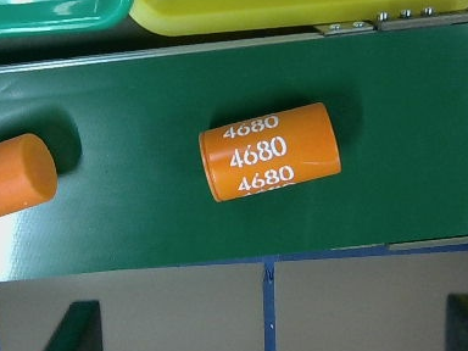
fingers to the plain orange cylinder at (4, 178) forward along the gripper's axis: 193 mm
side offset from the fingertips to the plain orange cylinder at (4, 178): left by 153 mm
